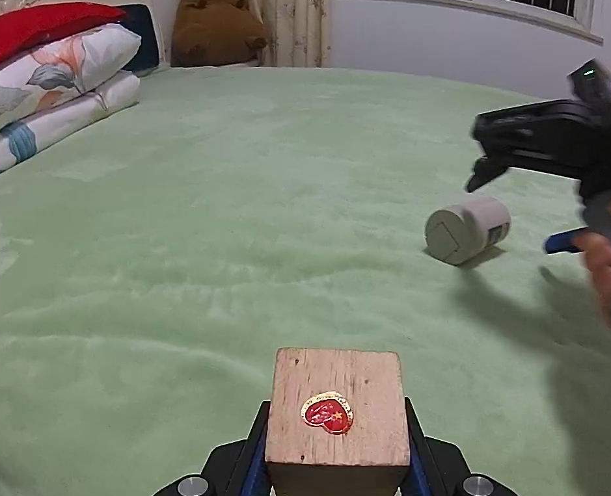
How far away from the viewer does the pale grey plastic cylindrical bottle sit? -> 301 millimeters
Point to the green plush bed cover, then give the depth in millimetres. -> <218, 257>, 340 millimeters
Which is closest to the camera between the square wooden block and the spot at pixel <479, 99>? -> the square wooden block
